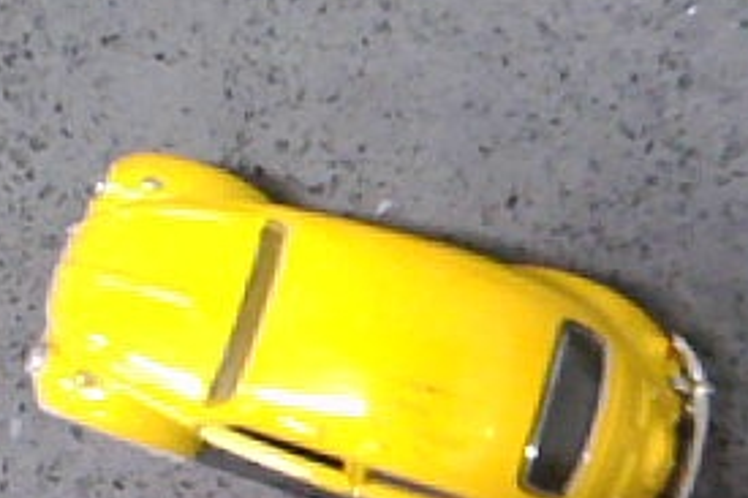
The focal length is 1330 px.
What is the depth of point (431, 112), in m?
0.241
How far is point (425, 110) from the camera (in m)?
0.241
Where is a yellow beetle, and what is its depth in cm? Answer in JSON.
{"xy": [501, 404], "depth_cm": 19.3}
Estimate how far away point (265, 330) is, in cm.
19.8
